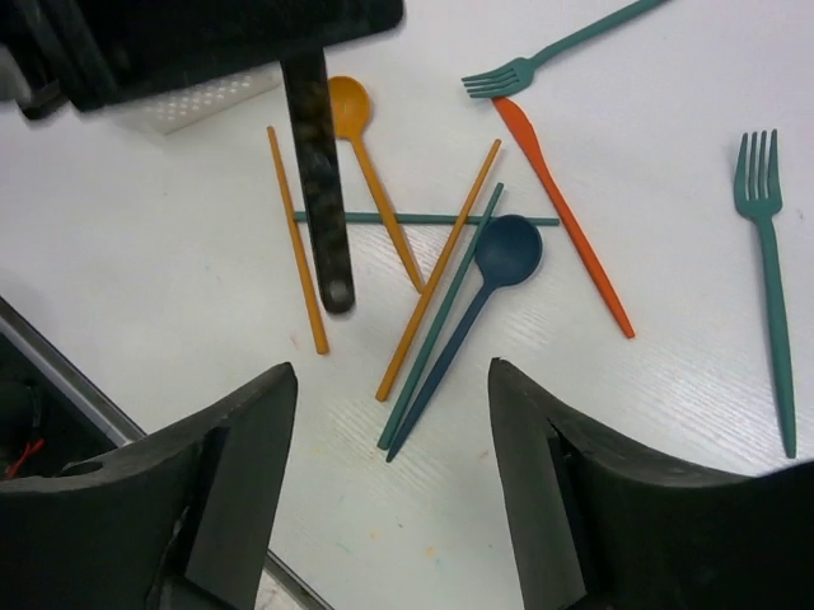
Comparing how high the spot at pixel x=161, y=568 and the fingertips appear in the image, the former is lower.
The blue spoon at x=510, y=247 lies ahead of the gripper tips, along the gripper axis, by 14.8 centimeters.
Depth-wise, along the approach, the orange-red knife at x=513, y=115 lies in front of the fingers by 23.4 centimeters.
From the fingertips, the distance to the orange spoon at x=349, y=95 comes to 27.9 centimeters.
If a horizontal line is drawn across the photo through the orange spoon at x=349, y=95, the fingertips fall below it.
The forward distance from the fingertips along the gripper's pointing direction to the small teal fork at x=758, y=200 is 14.7 centimeters.
